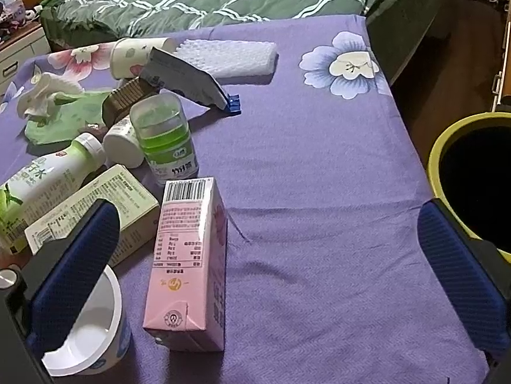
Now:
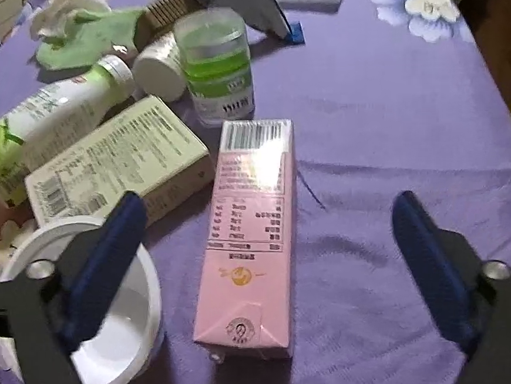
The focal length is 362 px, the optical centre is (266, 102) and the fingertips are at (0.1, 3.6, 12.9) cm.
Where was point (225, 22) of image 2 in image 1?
[168, 105]
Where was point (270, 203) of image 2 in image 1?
[194, 235]
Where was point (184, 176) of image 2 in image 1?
[142, 223]
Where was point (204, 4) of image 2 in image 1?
[157, 88]
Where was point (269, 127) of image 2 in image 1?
[197, 183]
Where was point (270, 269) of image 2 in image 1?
[193, 279]
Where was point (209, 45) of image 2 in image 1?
[157, 124]
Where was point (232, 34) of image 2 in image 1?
[173, 115]
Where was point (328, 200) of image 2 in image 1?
[251, 236]
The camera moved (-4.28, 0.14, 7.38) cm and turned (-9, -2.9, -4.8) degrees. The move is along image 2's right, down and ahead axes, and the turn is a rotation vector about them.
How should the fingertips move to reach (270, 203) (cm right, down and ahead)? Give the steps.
Match in image 1: (194, 235)
Lens distortion: too large to triangulate
Depth by eye ≈ 16.2 cm
Right of the camera ≈ 0.2 cm
Down from the camera ≈ 4.7 cm
Offset = (right, down, depth) − fingertips = (0.2, 4.7, 16.2) − (0.1, 3.6, 12.9) = (0.1, 1.1, 3.3) cm
Would closing now pinch that exact spot? no
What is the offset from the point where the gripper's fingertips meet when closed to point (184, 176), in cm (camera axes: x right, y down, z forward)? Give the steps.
Match in image 1: (142, 223)
Lens distortion: too large to triangulate
Depth by eye ≈ 21.1 cm
Right of the camera ≈ -5.0 cm
Down from the camera ≈ 4.5 cm
Offset = (right, down, depth) − fingertips = (-5.0, 4.5, 21.1) − (0.1, 3.6, 12.9) = (-5.1, 0.9, 8.2) cm
Would closing now pinch that exact spot? no
